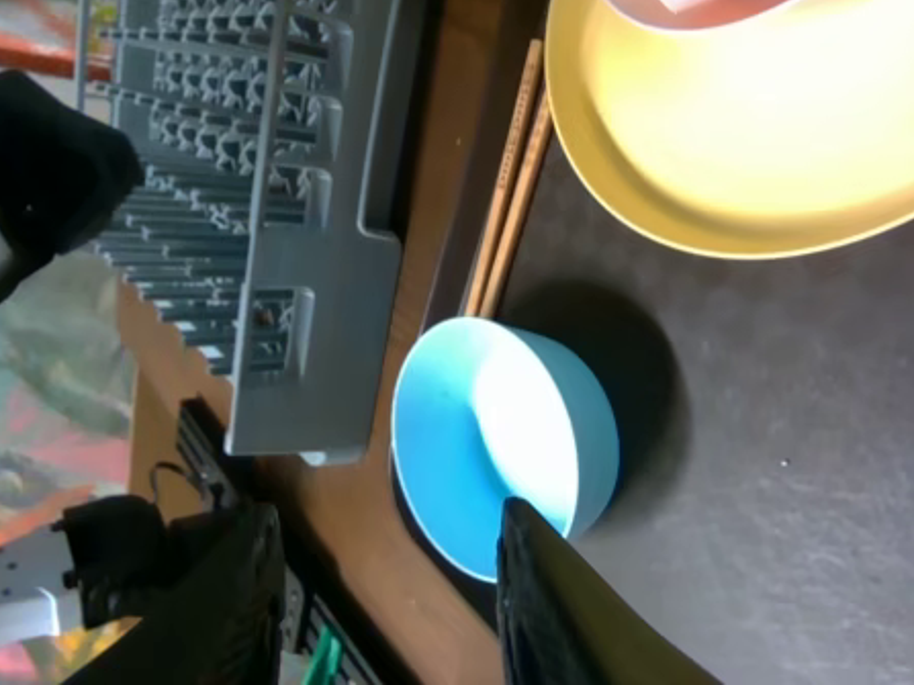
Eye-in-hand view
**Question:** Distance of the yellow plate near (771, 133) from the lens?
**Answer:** ~9.3 inches.

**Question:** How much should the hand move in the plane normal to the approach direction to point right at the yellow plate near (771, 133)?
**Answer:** 5.5 inches right, 1.3 inches up.

